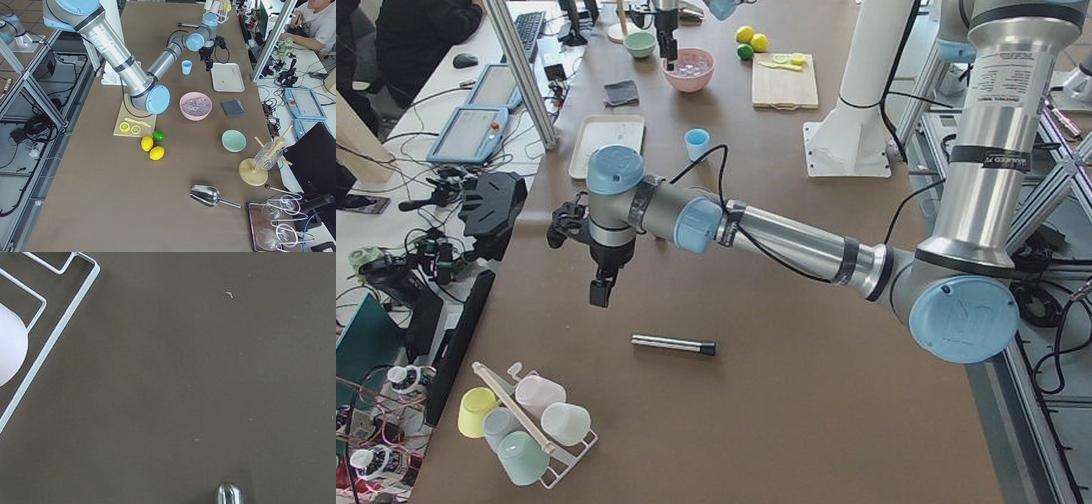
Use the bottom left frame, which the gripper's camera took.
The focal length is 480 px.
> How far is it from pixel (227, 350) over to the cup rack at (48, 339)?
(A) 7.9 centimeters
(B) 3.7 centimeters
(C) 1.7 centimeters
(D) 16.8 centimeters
D
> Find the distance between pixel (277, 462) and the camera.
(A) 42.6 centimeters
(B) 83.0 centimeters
A
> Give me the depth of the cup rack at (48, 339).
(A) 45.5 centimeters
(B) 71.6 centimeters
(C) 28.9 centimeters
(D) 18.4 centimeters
A
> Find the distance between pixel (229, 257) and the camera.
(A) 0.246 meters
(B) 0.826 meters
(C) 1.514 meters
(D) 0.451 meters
D
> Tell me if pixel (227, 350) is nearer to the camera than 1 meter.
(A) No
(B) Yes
B
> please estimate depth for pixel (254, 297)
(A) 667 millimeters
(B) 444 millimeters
B
